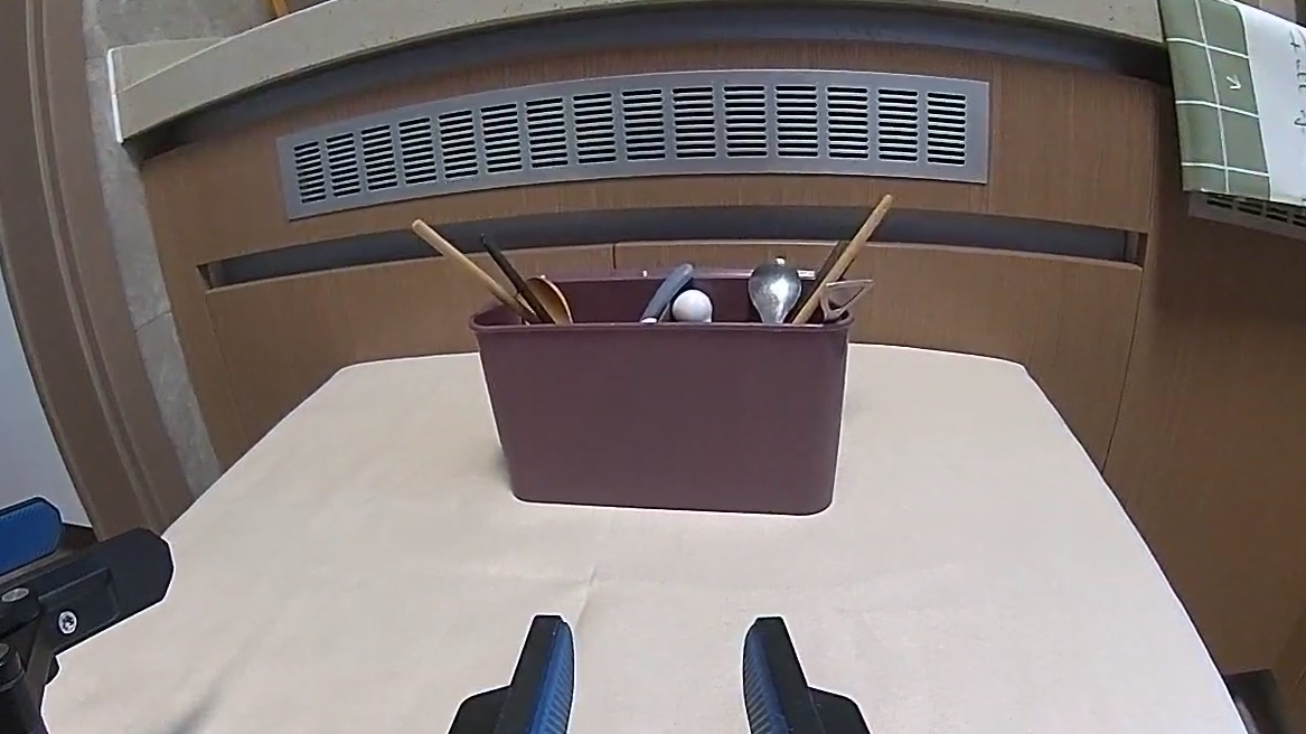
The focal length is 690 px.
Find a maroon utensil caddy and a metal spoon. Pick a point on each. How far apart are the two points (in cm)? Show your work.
Maroon utensil caddy: pixel (719, 414), depth ≈ 33.0 cm
Metal spoon: pixel (774, 283), depth ≈ 36.1 cm
Difference across the image ≈ 8.1 cm
Depth difference = 36.1 - 33.0 = 3.1 cm
Distance = √(difference across the image² + depth difference²) = √(8.1² + 3.1²) = 8.7 cm
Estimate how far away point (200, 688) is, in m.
0.26
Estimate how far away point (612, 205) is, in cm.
50.4
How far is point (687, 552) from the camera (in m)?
0.33
